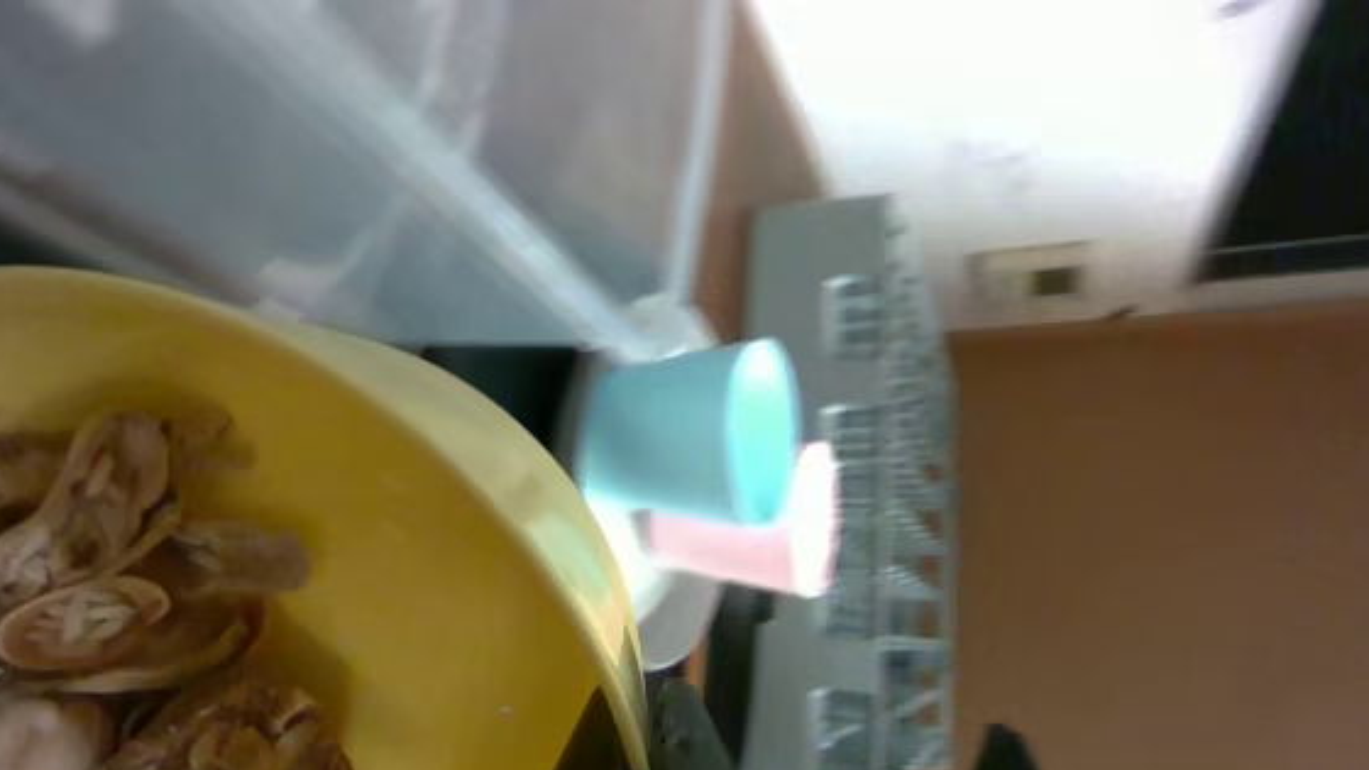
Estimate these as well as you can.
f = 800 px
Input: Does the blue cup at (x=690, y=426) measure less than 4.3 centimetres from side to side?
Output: No
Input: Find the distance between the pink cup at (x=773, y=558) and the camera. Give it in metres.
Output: 0.373 metres
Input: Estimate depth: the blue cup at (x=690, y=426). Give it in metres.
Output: 0.298 metres
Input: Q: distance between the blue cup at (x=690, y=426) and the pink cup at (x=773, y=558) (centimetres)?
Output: 10.6 centimetres
